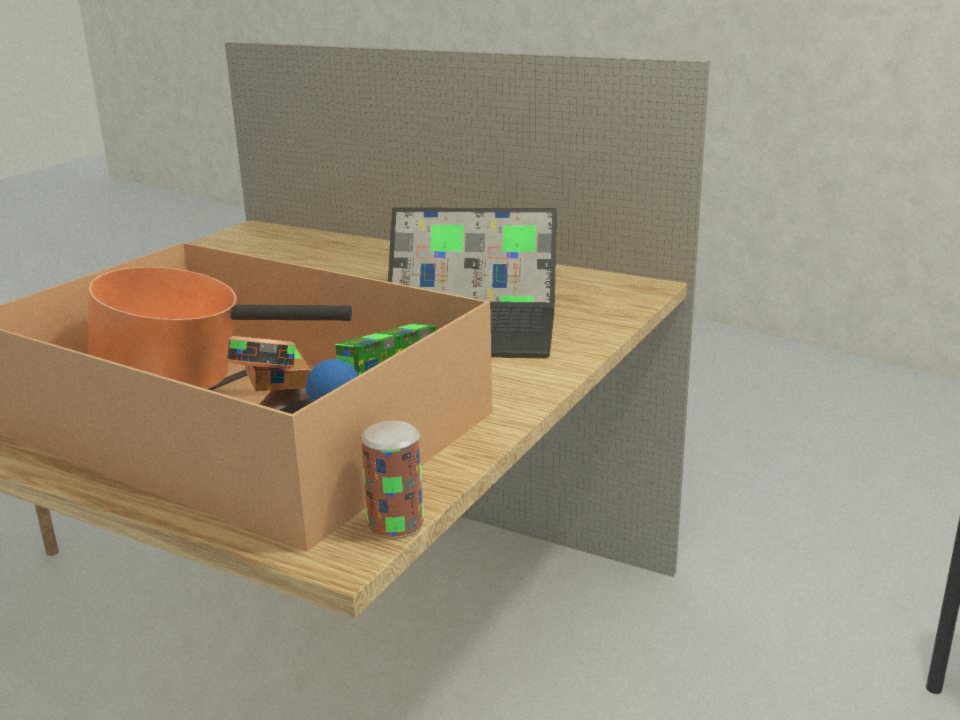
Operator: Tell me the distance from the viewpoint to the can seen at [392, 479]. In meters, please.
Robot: 1.11
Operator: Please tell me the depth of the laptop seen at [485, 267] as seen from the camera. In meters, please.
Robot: 1.81
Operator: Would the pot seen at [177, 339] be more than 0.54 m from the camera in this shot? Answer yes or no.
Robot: Yes
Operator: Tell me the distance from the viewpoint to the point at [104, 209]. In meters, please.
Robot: 5.25
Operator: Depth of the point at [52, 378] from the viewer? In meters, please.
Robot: 1.28
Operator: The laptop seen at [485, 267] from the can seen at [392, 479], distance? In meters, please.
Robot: 0.77
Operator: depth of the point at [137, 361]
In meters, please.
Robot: 1.35
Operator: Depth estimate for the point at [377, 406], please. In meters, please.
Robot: 1.19
